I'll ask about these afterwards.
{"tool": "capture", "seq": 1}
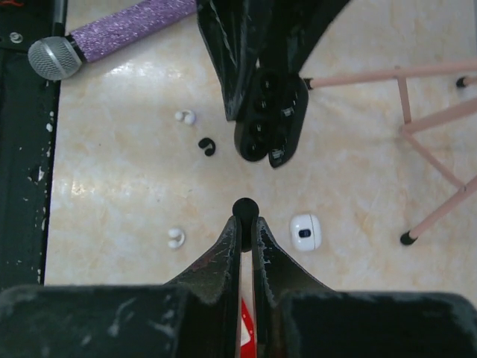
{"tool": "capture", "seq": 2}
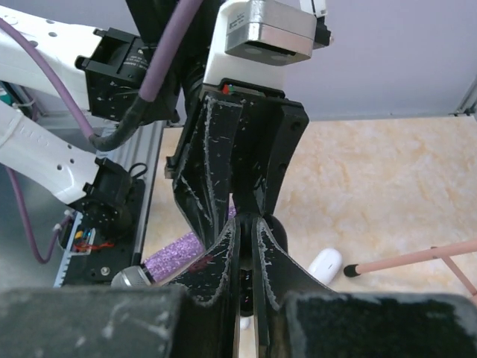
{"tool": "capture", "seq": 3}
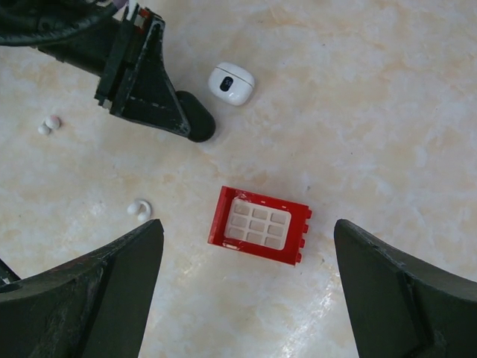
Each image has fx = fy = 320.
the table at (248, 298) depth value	36.5 cm
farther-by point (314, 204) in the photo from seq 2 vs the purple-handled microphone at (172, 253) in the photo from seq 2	8.0 cm
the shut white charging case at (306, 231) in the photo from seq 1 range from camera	46.2 cm
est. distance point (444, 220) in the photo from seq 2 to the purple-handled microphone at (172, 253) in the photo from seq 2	47.7 cm
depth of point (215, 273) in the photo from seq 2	8.5 cm
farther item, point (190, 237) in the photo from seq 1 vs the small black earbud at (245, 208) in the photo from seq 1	point (190, 237) in the photo from seq 1
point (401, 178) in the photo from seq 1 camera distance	52.7 cm
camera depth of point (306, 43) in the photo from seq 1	20.8 cm
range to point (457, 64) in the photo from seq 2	67.2 cm
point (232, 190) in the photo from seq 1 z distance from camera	47.2 cm
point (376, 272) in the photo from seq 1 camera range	50.1 cm
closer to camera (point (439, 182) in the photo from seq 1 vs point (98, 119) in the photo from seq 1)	point (98, 119) in the photo from seq 1
